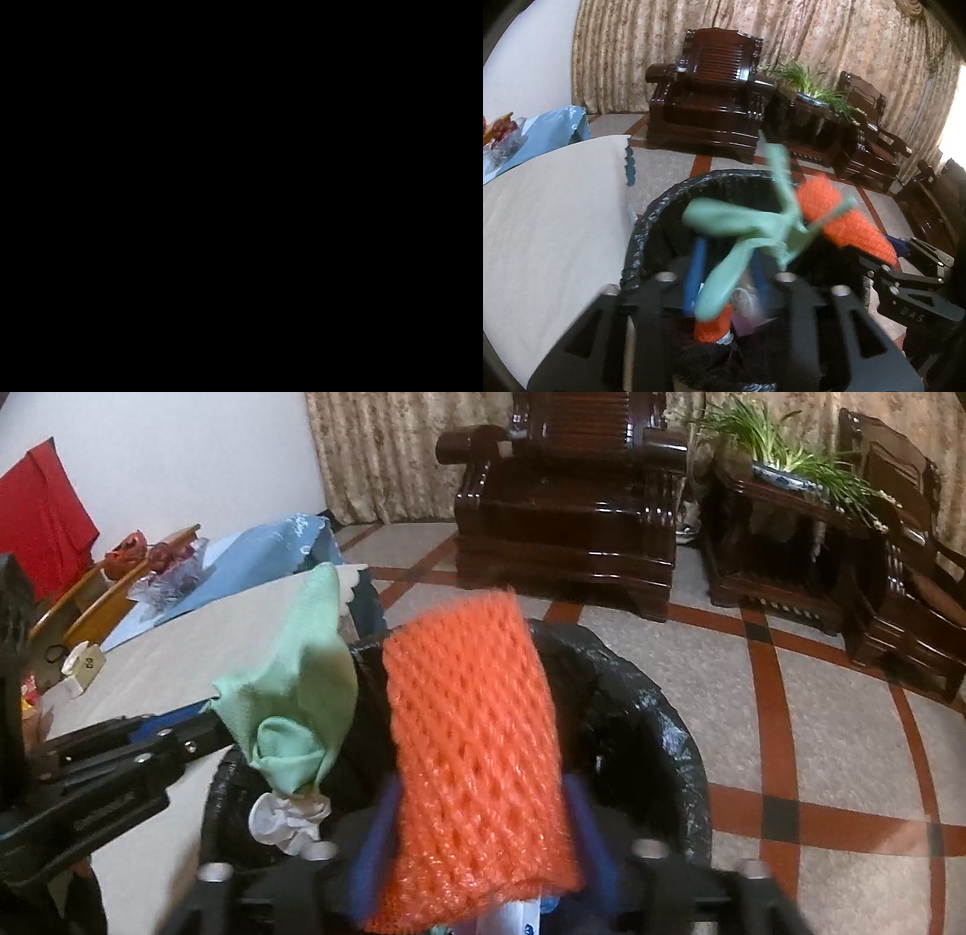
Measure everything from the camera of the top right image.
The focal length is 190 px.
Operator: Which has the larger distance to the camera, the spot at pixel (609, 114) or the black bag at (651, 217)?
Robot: My answer is the spot at pixel (609, 114).
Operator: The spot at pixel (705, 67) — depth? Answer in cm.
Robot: The spot at pixel (705, 67) sits about 135.4 cm away.
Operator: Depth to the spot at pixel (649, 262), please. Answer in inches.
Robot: It's 7.6 in away.
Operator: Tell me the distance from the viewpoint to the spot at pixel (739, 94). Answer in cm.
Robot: Roughly 147.9 cm from the viewpoint.
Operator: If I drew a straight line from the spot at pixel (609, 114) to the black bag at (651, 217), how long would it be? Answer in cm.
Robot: Somewhere around 222.7 cm.
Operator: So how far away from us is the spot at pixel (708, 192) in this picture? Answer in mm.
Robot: Close to 289 mm.
